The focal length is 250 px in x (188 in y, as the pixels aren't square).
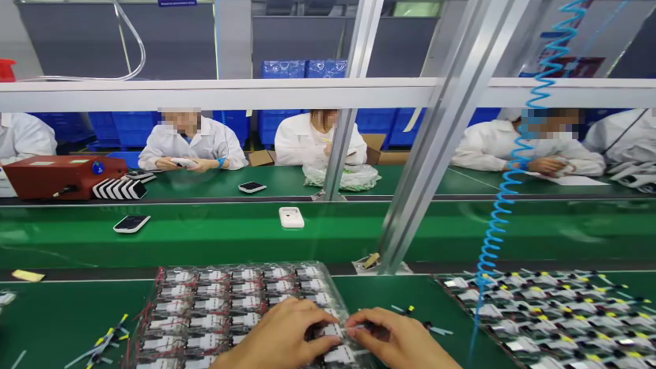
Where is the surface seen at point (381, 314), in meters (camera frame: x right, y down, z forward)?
(0.060, 0.222, 0.382)

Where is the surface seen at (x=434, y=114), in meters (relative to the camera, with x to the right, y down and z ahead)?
(0.145, -0.136, 0.413)

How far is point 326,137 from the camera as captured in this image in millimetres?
1171

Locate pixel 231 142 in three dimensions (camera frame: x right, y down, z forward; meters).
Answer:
(-0.429, -0.253, 1.055)

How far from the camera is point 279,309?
361 millimetres

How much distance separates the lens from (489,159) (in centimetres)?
147.1

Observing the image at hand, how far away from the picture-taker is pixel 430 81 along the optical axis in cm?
40.5

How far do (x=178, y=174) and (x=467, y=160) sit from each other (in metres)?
1.408

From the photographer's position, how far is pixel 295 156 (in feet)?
3.977

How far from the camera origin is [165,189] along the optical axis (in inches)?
36.28

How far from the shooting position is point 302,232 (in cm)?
101.3

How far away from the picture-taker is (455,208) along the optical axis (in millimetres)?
1849

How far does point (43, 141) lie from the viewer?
0.850 meters
